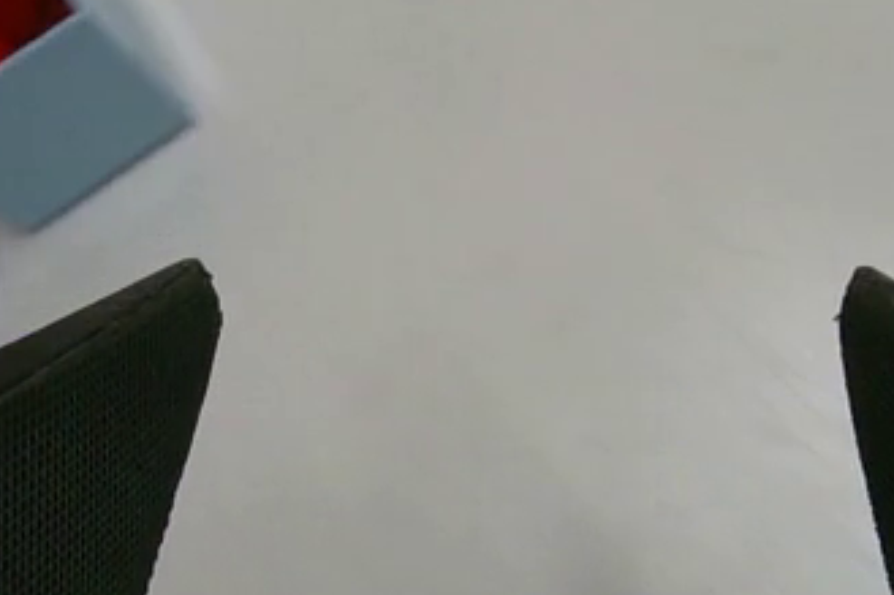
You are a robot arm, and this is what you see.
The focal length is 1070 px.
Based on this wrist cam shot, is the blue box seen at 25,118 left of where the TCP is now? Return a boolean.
true

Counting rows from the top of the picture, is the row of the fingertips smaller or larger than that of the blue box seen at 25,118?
larger

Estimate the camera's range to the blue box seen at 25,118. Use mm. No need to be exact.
336

